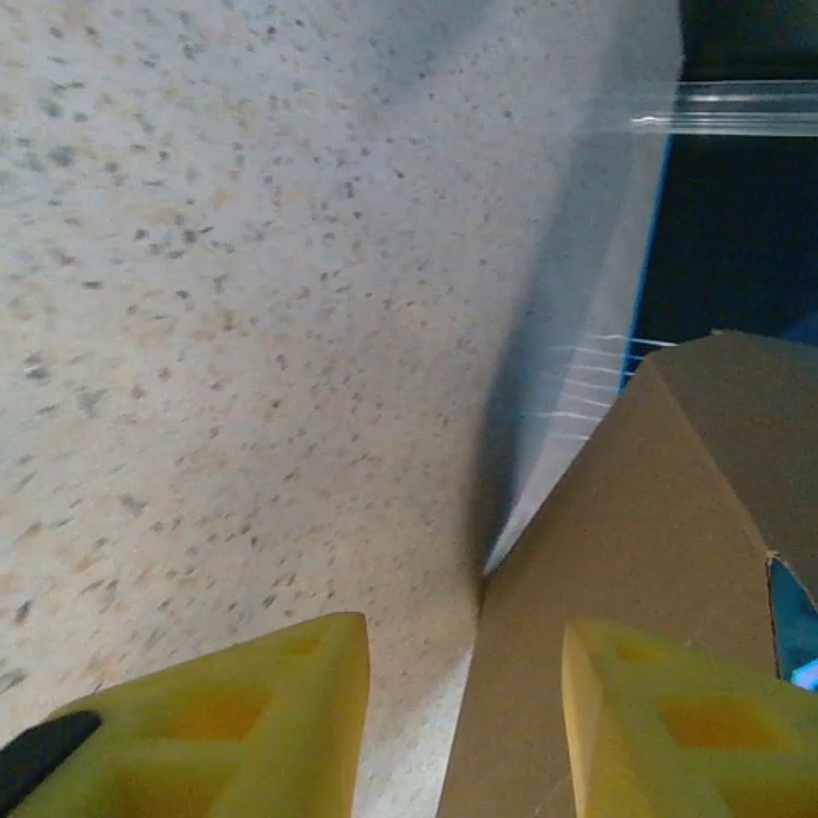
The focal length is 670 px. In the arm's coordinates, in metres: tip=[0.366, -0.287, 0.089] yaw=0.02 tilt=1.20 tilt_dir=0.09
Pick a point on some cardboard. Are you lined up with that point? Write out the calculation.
Cardboard: pixel (747, 450)
Spot straight below the gripper: (72, 535)
Error right in the picture ≈ 0.131 m
Error up in the picture ≈ -0.023 m, after correcting for the viewing angle (in raw pixels, the point is above the landing spot)
Picture right, in the arm's axes = (cos(yaw), sin(yaw)) = (cos(0.02), sin(0.02)) = (1.000, 0.020)
Picture up, in the arm's axes = (-sin(yaw), cos(yaw)) = (-0.020, 1.000)
Move = error right × picture right + error up × picture up = 0.131 × (1.000, 0.020) + (-0.023) × (-0.020, 1.000) = (0.131, -0.020) m
New position = tip + move = (0.366, -0.287) + (0.131, -0.020) = (0.497, -0.307) m
Length of the move = √(0.131² + (-0.020)²) = 0.133 m
Lined up (within 0.02 m)? 0.133 ≥ 0.02, so no
